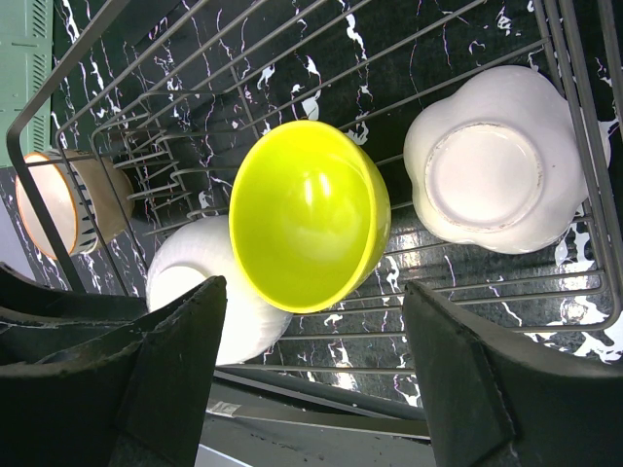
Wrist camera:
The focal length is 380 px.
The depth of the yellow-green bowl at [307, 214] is 25.9 cm.
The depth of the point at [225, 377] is 47.2 cm.
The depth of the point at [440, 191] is 18.8 cm.
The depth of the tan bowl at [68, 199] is 37.2 cm.
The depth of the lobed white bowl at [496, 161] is 17.1 cm.
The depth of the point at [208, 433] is 52.7 cm.
